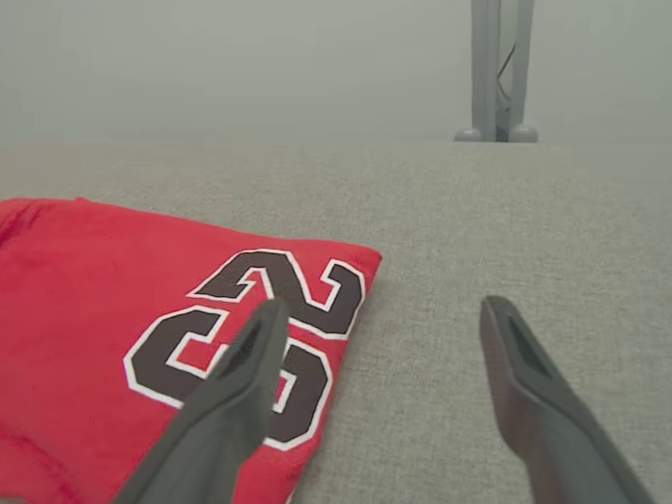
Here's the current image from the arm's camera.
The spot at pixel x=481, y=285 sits 10 in from the camera.
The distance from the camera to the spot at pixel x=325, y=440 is 8 in.
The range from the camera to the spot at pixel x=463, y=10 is 23 in.
